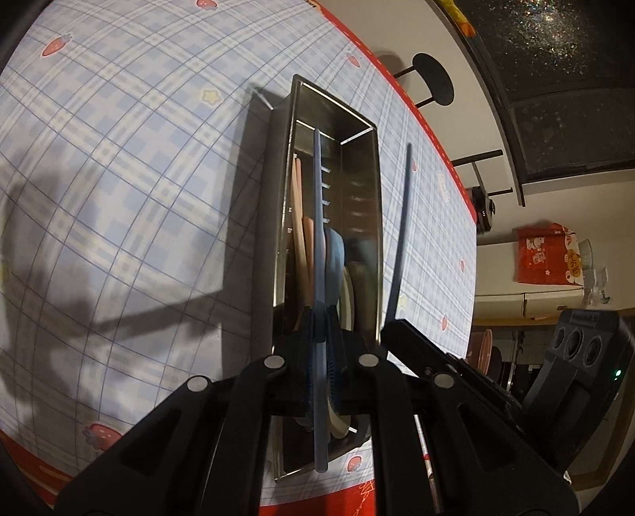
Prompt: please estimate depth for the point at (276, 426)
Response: approx. 4.4 in

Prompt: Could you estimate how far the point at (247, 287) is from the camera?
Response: approx. 6.1 in

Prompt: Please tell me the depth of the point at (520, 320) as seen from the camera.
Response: approx. 57.6 in

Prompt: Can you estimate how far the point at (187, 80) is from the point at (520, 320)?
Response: approx. 91.7 in

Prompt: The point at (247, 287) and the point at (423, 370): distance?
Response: approx. 4.7 in

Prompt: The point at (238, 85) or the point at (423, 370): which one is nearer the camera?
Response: the point at (423, 370)

